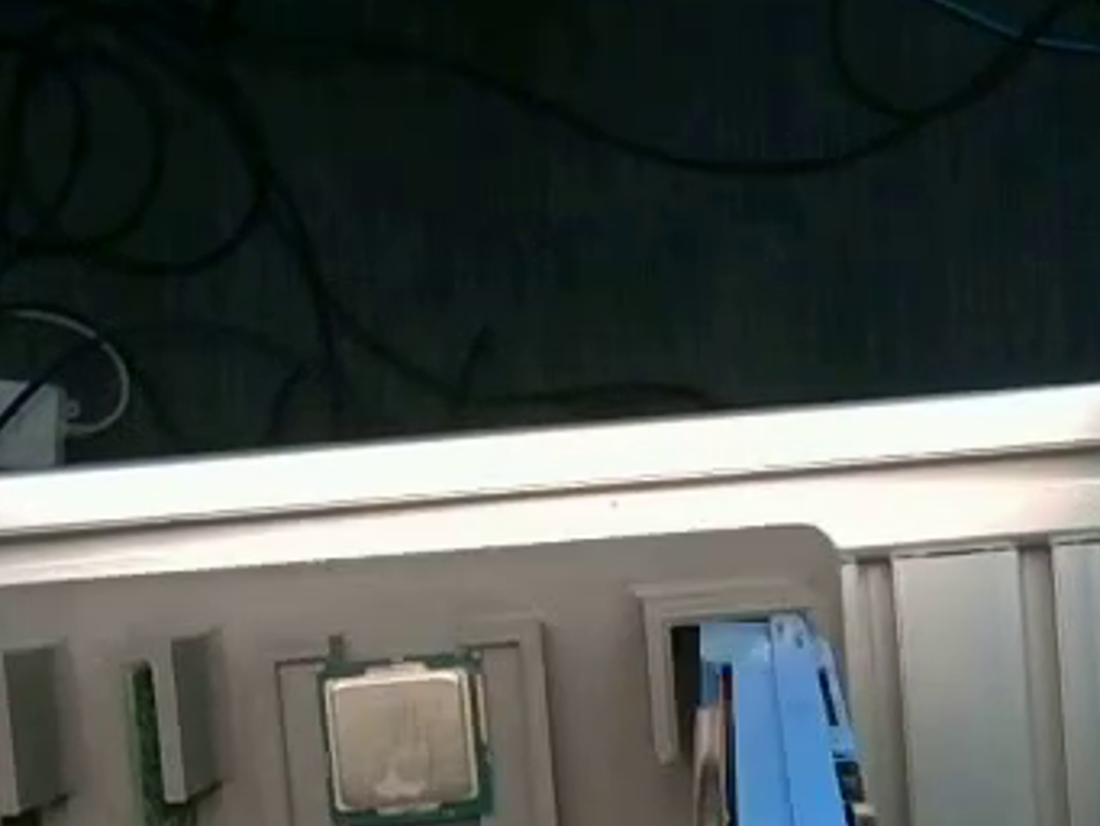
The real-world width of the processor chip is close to 3.6 centimetres.
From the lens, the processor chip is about 28.8 centimetres away.
